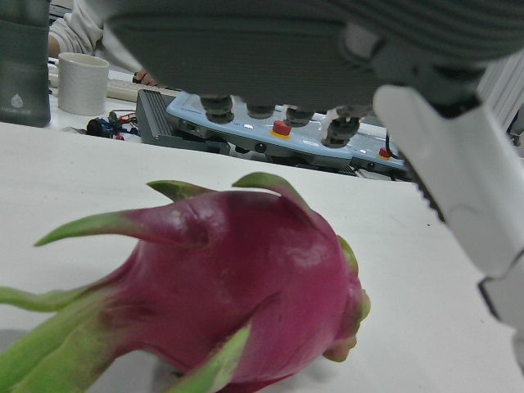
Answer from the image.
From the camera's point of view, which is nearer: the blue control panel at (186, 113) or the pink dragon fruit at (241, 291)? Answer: the pink dragon fruit
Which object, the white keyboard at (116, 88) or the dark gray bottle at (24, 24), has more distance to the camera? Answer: the white keyboard
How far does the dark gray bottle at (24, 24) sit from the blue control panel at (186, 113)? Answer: about 25.3 centimetres
